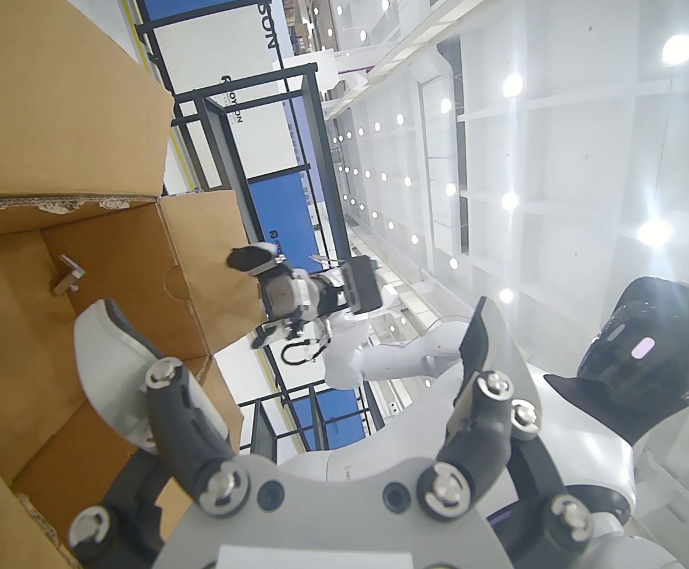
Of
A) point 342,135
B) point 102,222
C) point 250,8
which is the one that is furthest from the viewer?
point 342,135

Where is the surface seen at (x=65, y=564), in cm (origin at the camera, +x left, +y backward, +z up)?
(14.0, -12.3, -14.1)

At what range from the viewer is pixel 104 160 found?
23.7 cm

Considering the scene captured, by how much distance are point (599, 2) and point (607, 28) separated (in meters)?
0.34

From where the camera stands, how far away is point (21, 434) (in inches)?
9.90

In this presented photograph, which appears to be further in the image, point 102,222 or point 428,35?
point 428,35

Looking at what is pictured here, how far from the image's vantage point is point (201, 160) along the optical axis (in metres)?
2.72

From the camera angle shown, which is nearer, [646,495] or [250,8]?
[250,8]

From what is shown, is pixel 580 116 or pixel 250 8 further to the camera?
pixel 580 116

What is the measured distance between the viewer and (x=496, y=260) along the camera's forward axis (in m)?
5.90

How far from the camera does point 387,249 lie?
8.49 m

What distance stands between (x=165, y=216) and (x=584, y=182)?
552.6cm

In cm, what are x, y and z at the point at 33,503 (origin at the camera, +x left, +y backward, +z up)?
(24.3, -19.6, -17.1)

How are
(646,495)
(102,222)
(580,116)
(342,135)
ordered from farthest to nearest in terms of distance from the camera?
(342,135), (580,116), (646,495), (102,222)

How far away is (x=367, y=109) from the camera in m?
8.14

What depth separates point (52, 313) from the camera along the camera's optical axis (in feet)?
1.08

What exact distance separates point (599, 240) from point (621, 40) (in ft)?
8.34

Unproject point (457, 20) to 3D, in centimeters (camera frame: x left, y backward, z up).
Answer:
(-203.4, -510.0, 472.9)

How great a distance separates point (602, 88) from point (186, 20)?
4929 mm

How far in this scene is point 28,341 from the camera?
0.29 metres

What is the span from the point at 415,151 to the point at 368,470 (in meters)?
7.53

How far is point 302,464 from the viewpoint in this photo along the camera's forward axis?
21.77 inches

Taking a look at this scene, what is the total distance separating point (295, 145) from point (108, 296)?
279.1 centimetres
